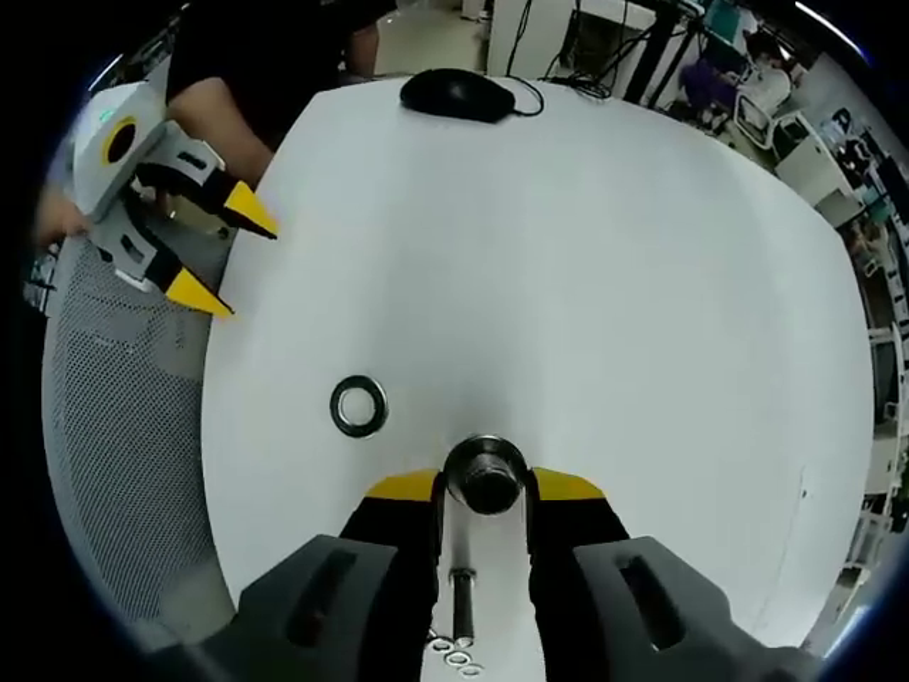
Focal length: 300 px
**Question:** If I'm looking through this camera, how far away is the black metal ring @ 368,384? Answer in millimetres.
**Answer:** 164 mm.

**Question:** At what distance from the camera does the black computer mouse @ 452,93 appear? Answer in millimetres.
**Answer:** 203 mm.

